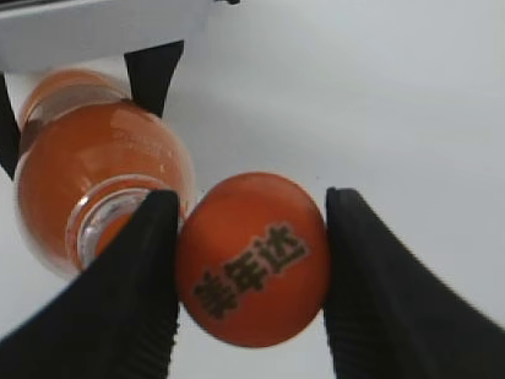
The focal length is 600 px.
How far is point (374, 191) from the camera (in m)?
0.443
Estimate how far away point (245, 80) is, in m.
0.401
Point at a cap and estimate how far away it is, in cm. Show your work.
Location: (254, 259)
Endpoints: (253, 172), (253, 347)
Size in the image = 347 - 172 = 175 px
Actual size ≈ 3.1 cm
Distance = focal length × actual size / size in the image = 600 × 3.1 / 175 = 10.6 cm
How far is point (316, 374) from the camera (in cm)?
43.8
